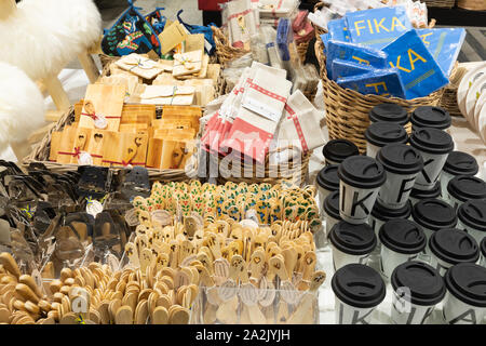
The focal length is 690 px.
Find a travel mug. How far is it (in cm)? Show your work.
Pixel: (359, 187)
Edges: (352, 223), (365, 156)
Span in the image = sqrt((365 - 352)^2 + (223 - 156)^2) = 68 px
Real span: about 13.0 cm
Depth = focal length * real span / span in the image = 690 * 13.0 / 68 = 131.9 cm
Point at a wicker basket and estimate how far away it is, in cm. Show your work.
Pixel: (62, 168)
Edges: (36, 146), (193, 174)
Span in the image = sqrt((193 - 36)^2 + (174 - 146)^2) = 159 px
Real span: about 42.4 cm
Depth = focal length * real span / span in the image = 690 * 42.4 / 159 = 184.0 cm
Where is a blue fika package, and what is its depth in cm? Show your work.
Pixel: (415, 65)
Edges: (397, 38), (431, 92)
Span in the image = sqrt((431 - 397)^2 + (92 - 38)^2) = 64 px
Real span: about 14.9 cm
Depth = focal length * real span / span in the image = 690 * 14.9 / 64 = 160.6 cm
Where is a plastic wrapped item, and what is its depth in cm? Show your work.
Pixel: (376, 83)
Edges: (337, 81), (402, 85)
Span in the image = sqrt((402 - 337)^2 + (85 - 81)^2) = 65 px
Real span: about 14.9 cm
Depth = focal length * real span / span in the image = 690 * 14.9 / 65 = 158.2 cm
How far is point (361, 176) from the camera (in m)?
1.29
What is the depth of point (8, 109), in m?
1.85
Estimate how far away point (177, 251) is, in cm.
141.6
